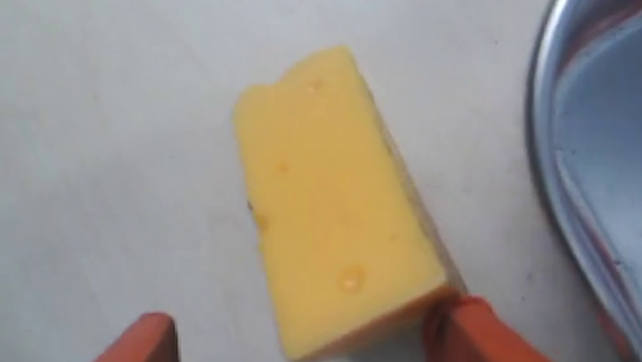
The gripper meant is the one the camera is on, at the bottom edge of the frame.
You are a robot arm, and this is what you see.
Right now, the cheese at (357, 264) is twenty-four millimetres from the gripper tips.
